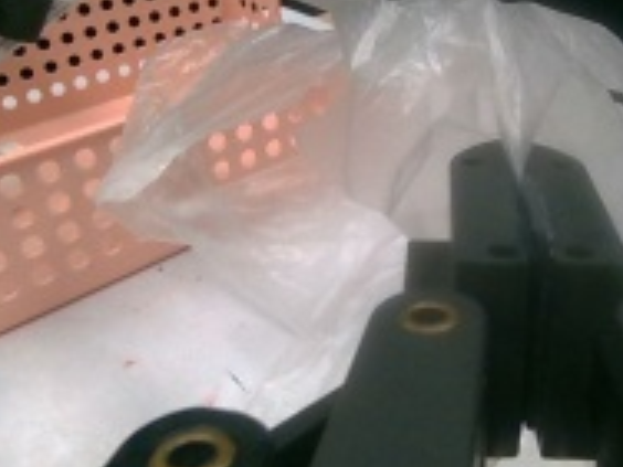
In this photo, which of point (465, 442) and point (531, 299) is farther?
point (531, 299)

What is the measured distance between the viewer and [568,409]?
0.265ft

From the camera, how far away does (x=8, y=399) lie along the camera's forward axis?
0.312m

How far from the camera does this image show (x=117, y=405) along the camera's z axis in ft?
0.984

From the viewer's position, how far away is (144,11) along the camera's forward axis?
0.522 m

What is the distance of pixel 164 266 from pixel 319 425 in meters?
0.306

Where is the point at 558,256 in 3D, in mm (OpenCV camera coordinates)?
(27, 3, 77)

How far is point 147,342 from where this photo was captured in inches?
12.85

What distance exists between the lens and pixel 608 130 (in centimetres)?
12.4

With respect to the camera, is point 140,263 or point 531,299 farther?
point 140,263

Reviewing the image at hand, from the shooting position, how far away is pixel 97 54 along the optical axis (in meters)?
0.524

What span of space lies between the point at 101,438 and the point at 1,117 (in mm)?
279

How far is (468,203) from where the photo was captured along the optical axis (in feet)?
0.304

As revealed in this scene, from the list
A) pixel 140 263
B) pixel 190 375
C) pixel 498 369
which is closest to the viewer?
pixel 498 369

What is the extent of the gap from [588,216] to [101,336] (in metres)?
0.281

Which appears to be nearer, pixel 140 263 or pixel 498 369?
pixel 498 369

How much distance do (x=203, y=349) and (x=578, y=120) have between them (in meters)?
0.225

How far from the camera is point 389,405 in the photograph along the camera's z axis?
62mm

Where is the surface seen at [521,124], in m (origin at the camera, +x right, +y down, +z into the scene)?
(0.036, -0.019, 0.118)

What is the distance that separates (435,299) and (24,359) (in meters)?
0.288

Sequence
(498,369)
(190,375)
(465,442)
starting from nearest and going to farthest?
(465,442) < (498,369) < (190,375)

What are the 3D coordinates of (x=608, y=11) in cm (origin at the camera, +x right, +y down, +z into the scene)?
(73.1, -55.1, 165.8)

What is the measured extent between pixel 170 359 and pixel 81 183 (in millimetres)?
83
